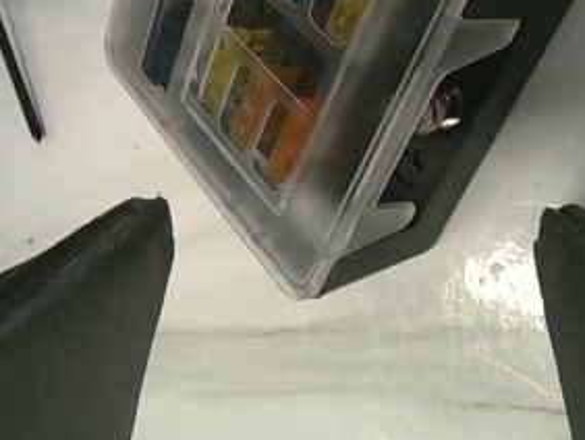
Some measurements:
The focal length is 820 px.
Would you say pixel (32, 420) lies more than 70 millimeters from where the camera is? yes
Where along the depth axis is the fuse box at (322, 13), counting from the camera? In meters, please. 0.133 meters.
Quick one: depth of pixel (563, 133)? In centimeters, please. Estimated at 14.8 centimeters.
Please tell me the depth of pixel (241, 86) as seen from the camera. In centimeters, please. Estimated at 15.8 centimeters.
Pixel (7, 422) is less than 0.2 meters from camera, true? yes
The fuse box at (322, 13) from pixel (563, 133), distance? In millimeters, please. About 52 millimeters, straight-line.
